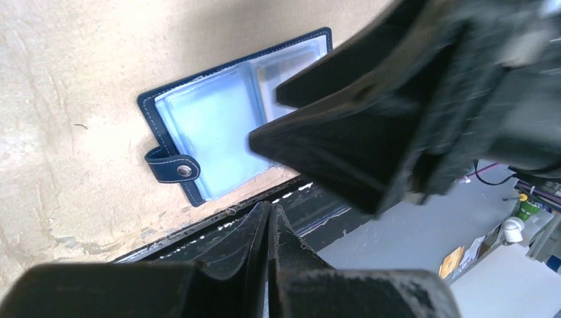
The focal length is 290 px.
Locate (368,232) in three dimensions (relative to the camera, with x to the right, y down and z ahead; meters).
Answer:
(0.121, 0.103, 0.411)

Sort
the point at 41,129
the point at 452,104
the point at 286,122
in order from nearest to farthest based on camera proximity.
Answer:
the point at 452,104 → the point at 286,122 → the point at 41,129

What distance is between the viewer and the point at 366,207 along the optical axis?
0.135 metres

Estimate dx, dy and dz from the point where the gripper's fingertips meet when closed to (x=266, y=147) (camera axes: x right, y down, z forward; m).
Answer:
(-0.002, -0.032, 0.002)

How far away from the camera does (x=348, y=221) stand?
1.208 feet

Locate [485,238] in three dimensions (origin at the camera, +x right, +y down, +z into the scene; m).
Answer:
(0.525, 0.201, 0.734)

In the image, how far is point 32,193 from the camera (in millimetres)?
181

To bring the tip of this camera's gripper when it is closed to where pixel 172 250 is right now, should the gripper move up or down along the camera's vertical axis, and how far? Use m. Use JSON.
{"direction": "down", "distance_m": 0.056}

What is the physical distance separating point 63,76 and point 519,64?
212mm

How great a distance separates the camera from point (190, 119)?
202 millimetres

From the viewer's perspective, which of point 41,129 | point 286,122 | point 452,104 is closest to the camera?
point 452,104

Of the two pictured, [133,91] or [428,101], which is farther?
[133,91]

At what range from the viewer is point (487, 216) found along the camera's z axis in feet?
2.160

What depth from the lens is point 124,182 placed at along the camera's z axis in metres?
0.207

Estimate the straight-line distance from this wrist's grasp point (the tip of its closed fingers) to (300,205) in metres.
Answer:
0.167

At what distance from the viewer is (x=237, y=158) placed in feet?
0.773

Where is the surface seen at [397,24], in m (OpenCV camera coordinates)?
(0.053, -0.065, 0.134)

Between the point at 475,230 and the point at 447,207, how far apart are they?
0.230 meters

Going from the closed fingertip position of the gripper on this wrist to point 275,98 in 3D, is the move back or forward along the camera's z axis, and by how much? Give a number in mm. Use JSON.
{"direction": "forward", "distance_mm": 44}

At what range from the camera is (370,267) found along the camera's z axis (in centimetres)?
46.7

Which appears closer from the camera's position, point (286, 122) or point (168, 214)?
point (286, 122)

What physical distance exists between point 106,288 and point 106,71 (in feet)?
0.587

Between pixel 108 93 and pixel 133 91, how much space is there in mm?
14

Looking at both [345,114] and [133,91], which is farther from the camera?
[133,91]

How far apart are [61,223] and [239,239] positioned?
0.178m

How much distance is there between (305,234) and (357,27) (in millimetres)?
225

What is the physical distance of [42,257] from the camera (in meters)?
0.203
